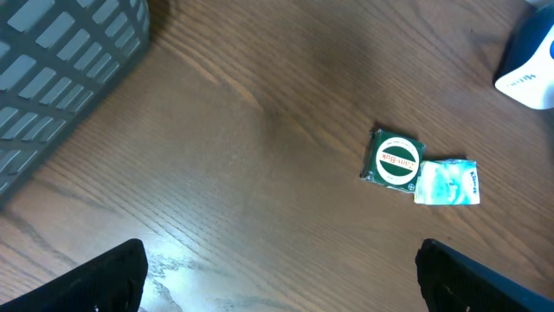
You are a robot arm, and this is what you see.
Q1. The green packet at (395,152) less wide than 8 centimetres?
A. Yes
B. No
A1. A

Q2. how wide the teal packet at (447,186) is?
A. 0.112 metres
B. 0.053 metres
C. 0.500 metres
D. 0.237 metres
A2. B

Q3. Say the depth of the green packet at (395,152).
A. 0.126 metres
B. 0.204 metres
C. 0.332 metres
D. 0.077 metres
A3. C

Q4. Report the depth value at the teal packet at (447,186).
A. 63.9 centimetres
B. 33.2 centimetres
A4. B

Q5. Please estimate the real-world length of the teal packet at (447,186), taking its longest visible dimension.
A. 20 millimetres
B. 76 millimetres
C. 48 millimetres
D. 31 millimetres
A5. B

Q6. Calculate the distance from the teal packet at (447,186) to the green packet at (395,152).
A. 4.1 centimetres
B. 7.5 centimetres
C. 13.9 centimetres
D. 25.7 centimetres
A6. B

